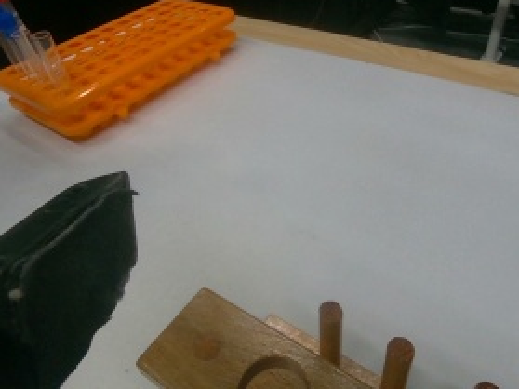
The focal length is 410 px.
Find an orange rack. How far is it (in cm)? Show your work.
Pixel: (144, 49)
Endpoints: (24, 112), (232, 19)
Size in pixels = sqrt((232 - 24)^2 + (112 - 19)^2) = 228 px
Real size ≈ 24.2 cm
Depth = focal length * real size / size in pixels = 410 * 24.2 / 228 = 43.5 cm
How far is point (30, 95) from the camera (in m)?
0.37
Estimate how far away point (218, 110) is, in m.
0.41
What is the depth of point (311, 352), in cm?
13.4
